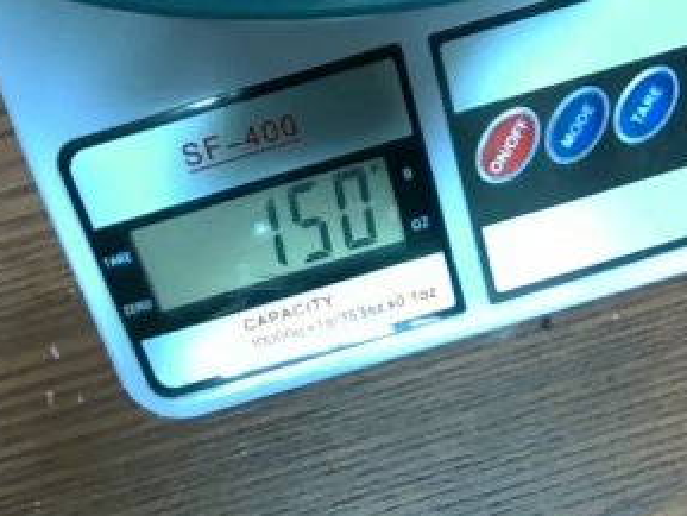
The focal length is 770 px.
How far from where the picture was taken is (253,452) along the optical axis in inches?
7.19

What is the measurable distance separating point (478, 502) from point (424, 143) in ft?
0.30

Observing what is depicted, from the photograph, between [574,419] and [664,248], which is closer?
[664,248]

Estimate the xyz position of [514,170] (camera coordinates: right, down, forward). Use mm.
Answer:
(35, -18, 156)

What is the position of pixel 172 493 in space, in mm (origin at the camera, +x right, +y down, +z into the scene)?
(-41, 56, 184)

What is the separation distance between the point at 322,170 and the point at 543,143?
0.04m

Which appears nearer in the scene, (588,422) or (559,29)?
(559,29)

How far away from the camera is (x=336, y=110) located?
0.492 ft

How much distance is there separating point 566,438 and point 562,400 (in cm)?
1.0

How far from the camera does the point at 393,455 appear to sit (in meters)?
0.18

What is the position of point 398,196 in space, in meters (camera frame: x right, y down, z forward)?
(0.011, -0.012, 0.156)

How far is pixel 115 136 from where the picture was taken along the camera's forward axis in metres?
0.15

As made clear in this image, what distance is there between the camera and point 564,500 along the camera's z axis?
0.19m

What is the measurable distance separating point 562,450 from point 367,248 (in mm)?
74

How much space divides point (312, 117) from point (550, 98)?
0.05 m

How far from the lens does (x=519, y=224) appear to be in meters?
0.16

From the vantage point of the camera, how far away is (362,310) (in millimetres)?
162

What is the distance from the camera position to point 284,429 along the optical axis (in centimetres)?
18.2

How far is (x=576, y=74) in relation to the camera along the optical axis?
0.495 feet

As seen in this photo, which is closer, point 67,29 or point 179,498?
point 67,29
